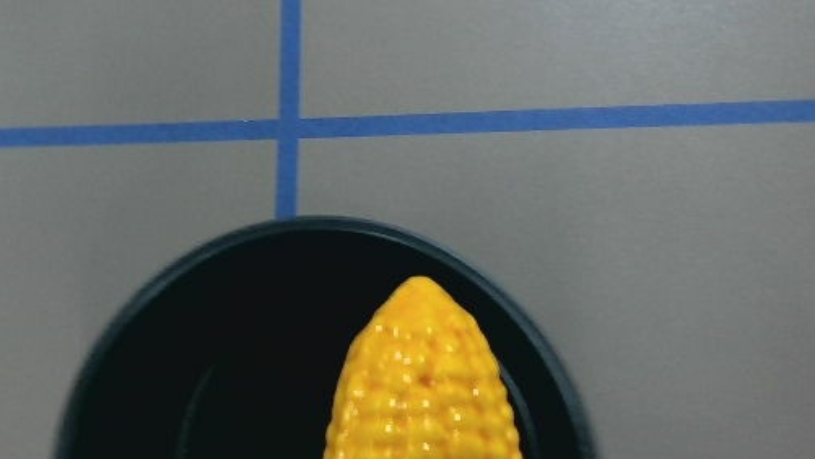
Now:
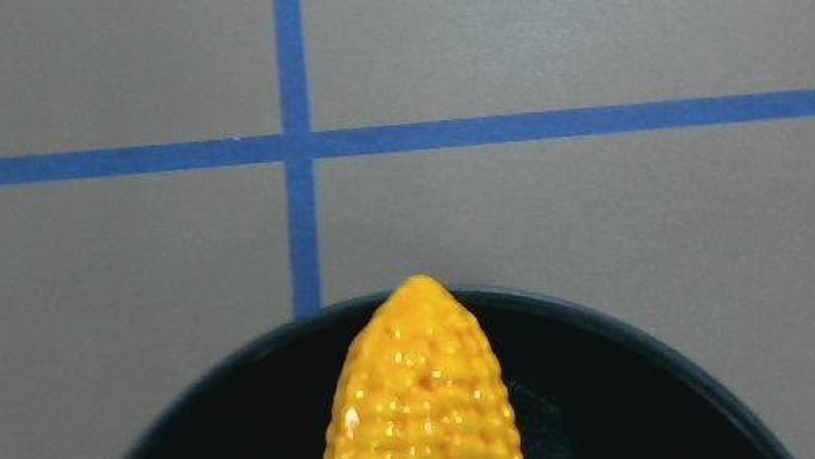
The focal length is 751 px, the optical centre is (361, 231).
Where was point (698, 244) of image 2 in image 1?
[592, 223]
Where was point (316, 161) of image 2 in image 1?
[303, 141]
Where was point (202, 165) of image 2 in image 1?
[218, 140]
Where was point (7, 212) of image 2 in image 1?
[79, 166]
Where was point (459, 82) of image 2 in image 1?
[416, 86]
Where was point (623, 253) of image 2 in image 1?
[530, 225]
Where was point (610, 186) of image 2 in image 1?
[526, 173]
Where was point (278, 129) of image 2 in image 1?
[275, 114]
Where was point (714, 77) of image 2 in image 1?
[623, 91]
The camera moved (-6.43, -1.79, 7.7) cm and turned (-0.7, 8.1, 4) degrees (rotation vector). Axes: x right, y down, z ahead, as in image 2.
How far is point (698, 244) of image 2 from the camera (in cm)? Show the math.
In image 1: (592, 223)
Lens distortion: small
With the camera's turn undone = (592, 223) rotated by (0.7, -8.1, -4) degrees = (479, 202)
Shift in x = 479 − 698 = -219 px
Pixels from centre = 479 − 361 = 118 px
Depth = (focal length × move right − pixels from centre × move ahead) ÷ shift = (751 × (-6.43) − 118 × 7.7) ÷ (-219) = (-4828.93 − 908.6) ÷ (-219) = -5737.53 ÷ (-219) = 26.2 cm
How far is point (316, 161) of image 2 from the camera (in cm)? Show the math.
In image 1: (303, 141)
Lens distortion: small
With the camera's turn undone = (303, 141) rotated by (0.7, -8.1, -4) degrees = (188, 138)
Shift in x = 188 − 316 = -128 px
Pixels from centre = 188 − 361 = -173 px
Depth = (focal length × move right − pixels from centre × move ahead) ÷ shift = (751 × (-6.43) − (-173) × 7.7) ÷ (-128) = (-4828.93 − (-1332.1)) ÷ (-128) = -3496.83 ÷ (-128) = 27.3 cm
